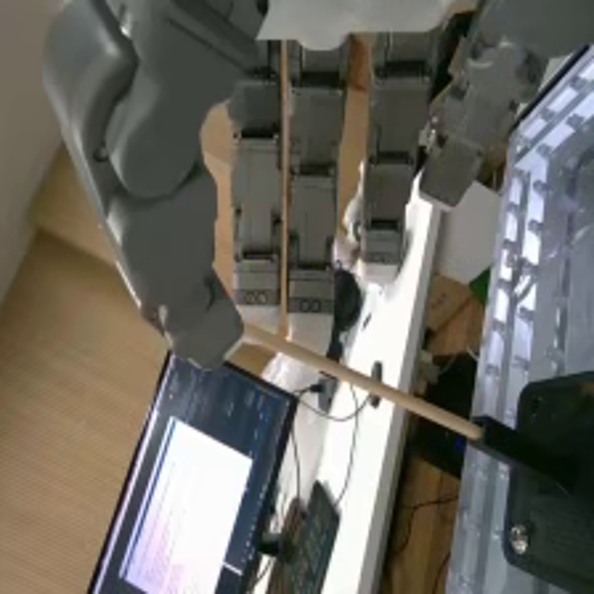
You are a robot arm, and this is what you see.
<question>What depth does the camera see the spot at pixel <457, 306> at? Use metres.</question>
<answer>Roughly 1.858m from the viewpoint.</answer>
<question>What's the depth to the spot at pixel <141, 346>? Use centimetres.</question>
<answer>251.6cm or so.</answer>
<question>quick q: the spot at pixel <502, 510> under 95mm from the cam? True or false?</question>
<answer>false</answer>
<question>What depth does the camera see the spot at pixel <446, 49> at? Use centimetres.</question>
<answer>Maybe 201.4cm.</answer>
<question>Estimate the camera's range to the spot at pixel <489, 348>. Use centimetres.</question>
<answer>Its depth is about 25.5cm.</answer>
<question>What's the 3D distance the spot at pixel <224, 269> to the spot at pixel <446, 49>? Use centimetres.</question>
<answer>Looks like 163.1cm.</answer>
